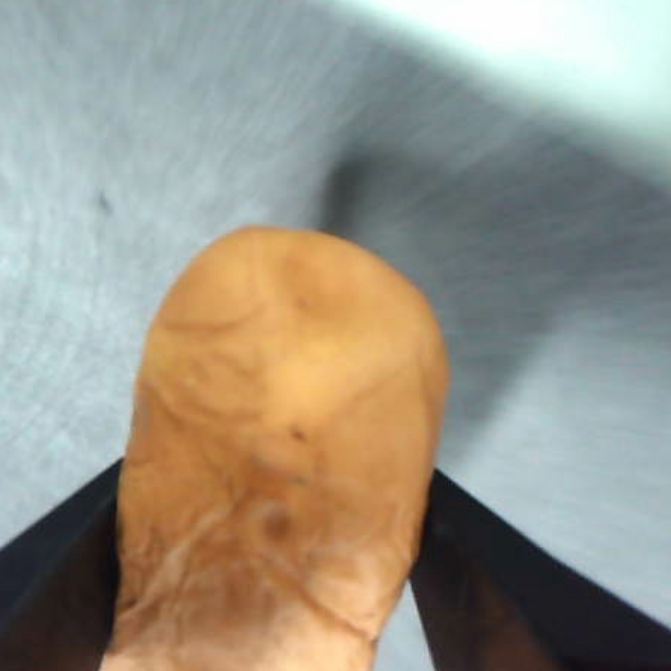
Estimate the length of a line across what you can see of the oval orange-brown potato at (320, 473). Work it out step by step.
Actual size ≈ 4.4 cm
Endpoints: (128, 442), (426, 491)
Size in the image = √((426 - 128)² + (491 - 442)²) = 302 px
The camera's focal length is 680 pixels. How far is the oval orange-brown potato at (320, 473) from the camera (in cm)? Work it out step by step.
Distance from the camera = focal length · actual size / size in the image = 680 · 4.4 / 302 = 9.9 cm
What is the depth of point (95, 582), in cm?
9.8
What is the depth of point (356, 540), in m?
0.092
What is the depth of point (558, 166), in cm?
15.2
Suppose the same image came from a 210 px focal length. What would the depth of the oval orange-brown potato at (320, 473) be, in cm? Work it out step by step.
Distance from the camera = focal length · actual size / size in the image = 210 · 4.4 / 302 = 3.1 cm
